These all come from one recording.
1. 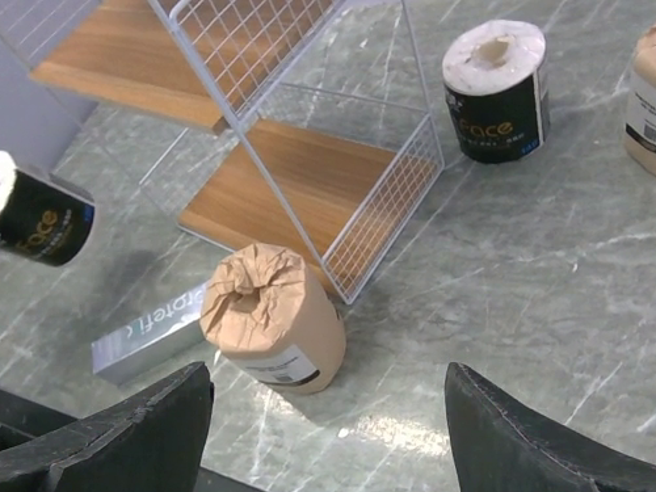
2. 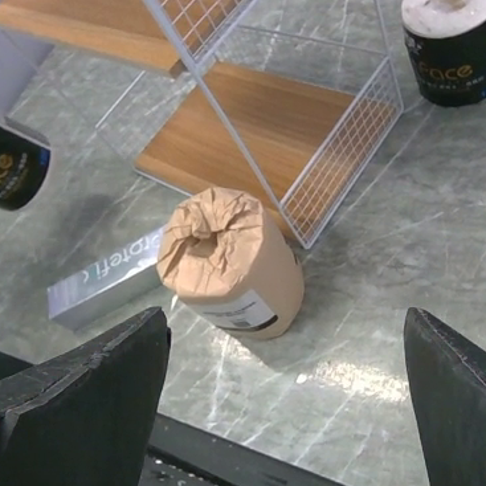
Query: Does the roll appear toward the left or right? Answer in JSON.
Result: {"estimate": "right"}
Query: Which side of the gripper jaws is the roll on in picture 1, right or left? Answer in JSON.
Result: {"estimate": "right"}
